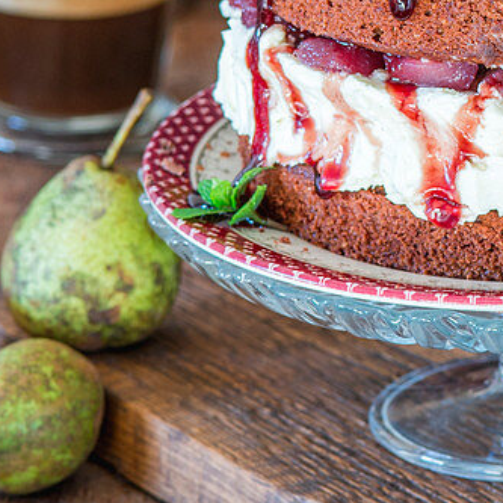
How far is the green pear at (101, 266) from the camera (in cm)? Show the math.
Endpoints: (90, 157), (90, 351)
Actual size ≈ 5.9 cm
Apparent size = 351 − 157 = 194 px
Focal length ≈ 4610 px
Distance from the camera = focal length × actual size / apparent size = 4610 × 5.9 / 194 = 140.2 cm
